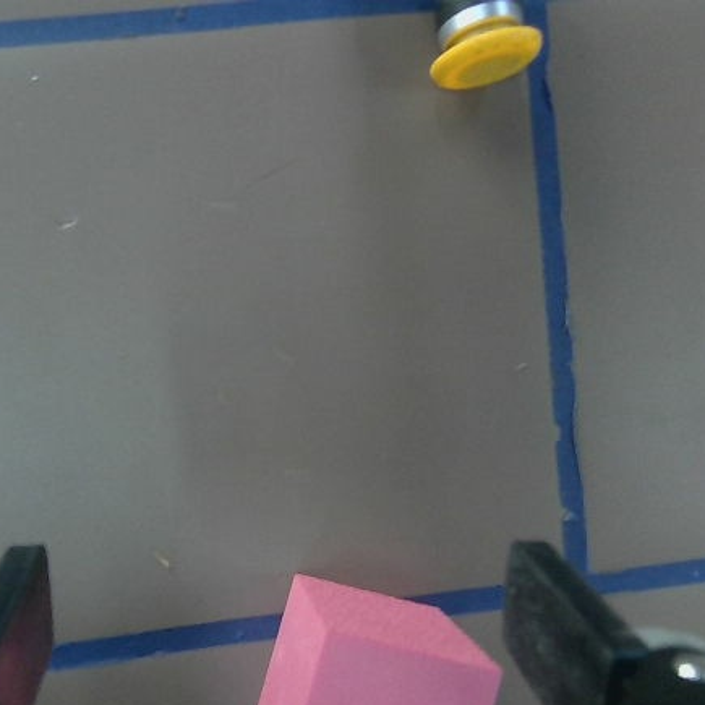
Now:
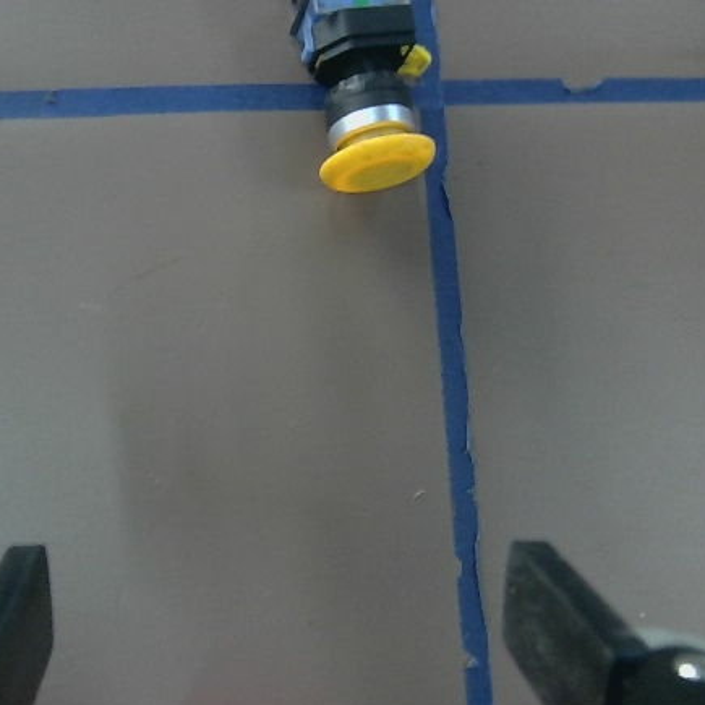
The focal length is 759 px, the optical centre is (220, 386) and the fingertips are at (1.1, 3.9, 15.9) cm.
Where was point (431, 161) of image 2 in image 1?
[537, 53]
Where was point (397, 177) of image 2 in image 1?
[503, 72]
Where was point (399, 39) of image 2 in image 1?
out of view
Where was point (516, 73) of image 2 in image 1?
out of view
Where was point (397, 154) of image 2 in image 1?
[506, 47]
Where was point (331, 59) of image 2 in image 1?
out of view
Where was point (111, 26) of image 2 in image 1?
out of view
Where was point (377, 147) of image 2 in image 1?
[486, 43]
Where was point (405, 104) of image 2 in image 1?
[513, 1]
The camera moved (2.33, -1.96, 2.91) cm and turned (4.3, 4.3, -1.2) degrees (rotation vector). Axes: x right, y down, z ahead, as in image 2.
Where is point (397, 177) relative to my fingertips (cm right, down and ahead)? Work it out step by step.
In image 1: (503, 72)
Lens distortion: small
Corrected for the turn = (503, 72) rotated by (-4.3, -4.3, 1.2) degrees = (439, 149)
Shift in x = 439 - 397 = 42 px
Pixels from centre = 439 - 220 = 219 px
Depth = (focal length * move right - pixels from centre * move ahead) / shift = (759 * 2.33 - 219 * 2.91) / 42 = (1768.47 - 637.29) / 42 = 1131.18 / 42 = 26.9 cm
Right of the camera = (x - centre x) * depth / focal length = (397 - 220) * 26.9 / 759 = 6.3 cm
Down from the camera = (y - centre y) * depth / focal length = (177 - 386) * 26.9 / 759 = -7.4 cm
Offset = (right, down, depth) - fingertips = (6.3, -7.4, 26.9) - (1.1, 3.9, 15.9) = (5.2, -11.3, 11.0) cm
Between the fingers? no
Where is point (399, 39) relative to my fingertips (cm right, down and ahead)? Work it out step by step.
In image 1: out of view, so can't triangulate
Depth by eye: about 25.2 cm
Right of the camera = (x - centre x) * depth / focal length = (399 - 220) * 25.2 / 759 = 5.9 cm
Down from the camera = (y - centre y) * depth / focal length = (39 - 386) * 25.2 / 759 = -11.5 cm
Offset = (right, down, depth) - fingertips = (5.9, -11.5, 25.2) - (1.1, 3.9, 15.9) = (4.8, -15.4, 9.3) cm
Between the fingers? no
